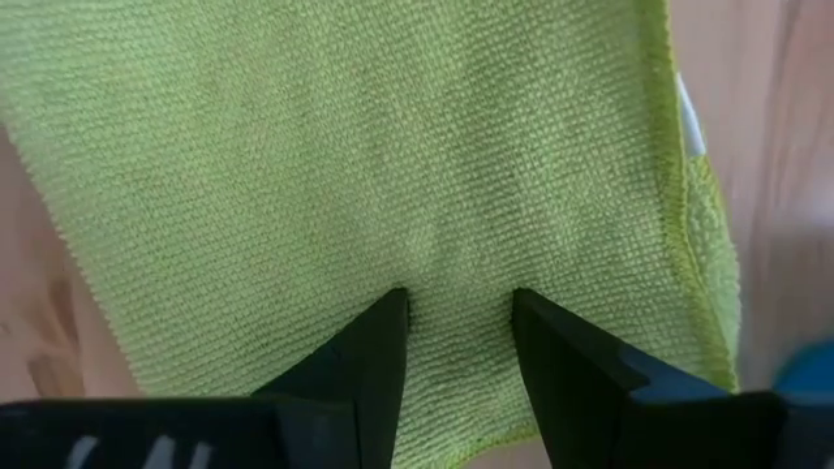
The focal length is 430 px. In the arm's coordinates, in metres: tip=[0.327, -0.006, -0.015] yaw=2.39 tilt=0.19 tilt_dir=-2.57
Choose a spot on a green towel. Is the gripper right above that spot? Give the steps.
Green towel: pixel (296, 155)
Going straight down, the gripper lands at: (460, 308)
Gap right in the image ≈ -0.038 m
Gap up in the image ≈ 0.038 m
Image right, in the arm's axes = (cos(yaw), sin(yaw)) = (cos(2.39), sin(2.39)) = (-0.731, 0.683)
Image up, in the arm's axes = (-sin(yaw), cos(yaw)) = (-0.683, -0.731)
Move = gap right * image right + gap up * image up = -0.038 * (-0.731, 0.683) + 0.038 * (-0.683, -0.731) = (0.002, -0.054) m
New position = tip + move = (0.327, -0.006) + (0.002, -0.054) = (0.329, -0.060) m
Distance to move = sqrt(0.002^2 + (-0.054)^2) = 0.054 m
Lined up (within 0.02 m)? 0.054 >= 0.02, so no
